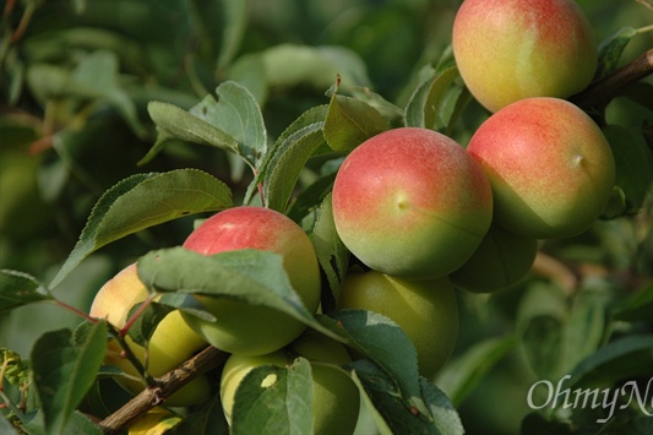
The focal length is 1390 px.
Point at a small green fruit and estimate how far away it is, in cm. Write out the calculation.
Position in the image: (409, 311)
Endpoints: (348, 272), (456, 340)
Size in pixels = sqrt((456 - 348)^2 + (340 - 272)^2) = 128 px
Actual size: about 3.4 cm
Depth = focal length * actual size / size in pixels = 1390 * 3.4 / 128 = 36.9 cm
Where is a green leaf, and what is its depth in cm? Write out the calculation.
Position in the image: (227, 279)
Endpoints: (139, 260), (337, 333)
Size in pixels = sqrt((337 - 139)^2 + (333 - 260)^2) = 211 px
Actual size: about 5.0 cm
Depth = focal length * actual size / size in pixels = 1390 * 5.0 / 211 = 32.9 cm
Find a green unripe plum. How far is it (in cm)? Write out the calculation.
Position in the image: (412, 204)
Endpoints: (335, 181), (489, 224)
Size in pixels = sqrt((489 - 335)^2 + (224 - 181)^2) = 160 px
Actual size: about 4.1 cm
Depth = focal length * actual size / size in pixels = 1390 * 4.1 / 160 = 35.6 cm
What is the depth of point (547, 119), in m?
0.375
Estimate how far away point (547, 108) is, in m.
0.378
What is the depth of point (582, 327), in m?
0.539
